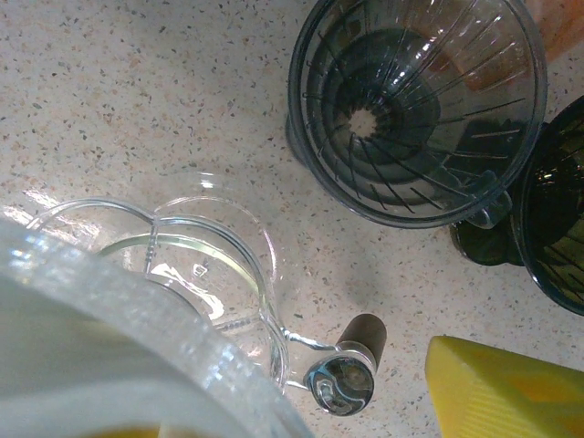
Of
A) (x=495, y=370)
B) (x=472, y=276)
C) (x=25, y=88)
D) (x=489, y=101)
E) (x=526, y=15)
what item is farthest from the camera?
(x=472, y=276)

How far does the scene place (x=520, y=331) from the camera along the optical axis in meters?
0.252

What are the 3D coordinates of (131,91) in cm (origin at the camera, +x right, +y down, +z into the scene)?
(-9.3, -7.5, 20.3)

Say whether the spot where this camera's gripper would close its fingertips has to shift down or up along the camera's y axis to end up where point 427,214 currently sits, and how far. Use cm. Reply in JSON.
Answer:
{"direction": "up", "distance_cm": 3.8}

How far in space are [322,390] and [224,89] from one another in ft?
0.552

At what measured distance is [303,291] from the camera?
230mm

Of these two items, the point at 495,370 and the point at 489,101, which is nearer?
the point at 495,370

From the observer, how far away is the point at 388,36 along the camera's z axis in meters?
0.165

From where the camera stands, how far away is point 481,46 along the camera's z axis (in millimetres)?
153

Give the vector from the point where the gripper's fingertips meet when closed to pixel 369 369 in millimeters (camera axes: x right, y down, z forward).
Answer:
(26, 18, 35)

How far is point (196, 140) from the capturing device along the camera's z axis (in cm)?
21.1

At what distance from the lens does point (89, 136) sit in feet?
0.670

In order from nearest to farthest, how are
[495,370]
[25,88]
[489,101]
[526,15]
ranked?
[495,370], [526,15], [489,101], [25,88]

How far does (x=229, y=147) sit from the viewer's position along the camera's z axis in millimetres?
213

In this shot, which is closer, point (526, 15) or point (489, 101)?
point (526, 15)

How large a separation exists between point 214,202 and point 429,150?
0.125m

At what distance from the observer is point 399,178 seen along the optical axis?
6.88 inches

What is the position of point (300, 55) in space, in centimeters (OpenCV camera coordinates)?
(0.3, -6.2, 13.2)

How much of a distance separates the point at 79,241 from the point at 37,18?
0.124 metres

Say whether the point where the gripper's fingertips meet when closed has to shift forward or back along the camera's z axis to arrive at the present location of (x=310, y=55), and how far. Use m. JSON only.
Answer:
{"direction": "forward", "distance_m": 0.044}

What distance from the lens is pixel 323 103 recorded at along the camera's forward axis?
16.4cm

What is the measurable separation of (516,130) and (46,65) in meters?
0.242

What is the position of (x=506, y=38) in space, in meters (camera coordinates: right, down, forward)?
(0.088, -0.076, 0.145)

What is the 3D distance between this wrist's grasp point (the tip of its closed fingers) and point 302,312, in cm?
14.1

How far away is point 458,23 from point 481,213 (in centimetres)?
8.3

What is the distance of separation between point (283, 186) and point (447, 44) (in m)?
0.113

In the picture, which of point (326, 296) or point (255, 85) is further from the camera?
point (326, 296)
